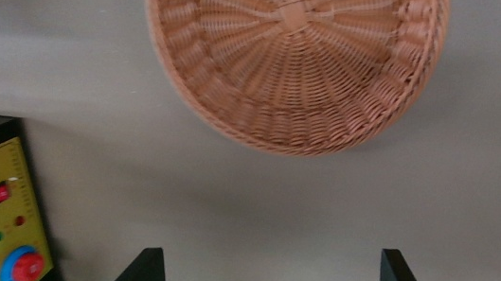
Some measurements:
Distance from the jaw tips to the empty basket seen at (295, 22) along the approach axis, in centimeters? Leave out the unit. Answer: 26.0
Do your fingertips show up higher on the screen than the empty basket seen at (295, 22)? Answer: no
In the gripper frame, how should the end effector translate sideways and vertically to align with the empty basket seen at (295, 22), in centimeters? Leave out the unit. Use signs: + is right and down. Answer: 0.6, -13.5
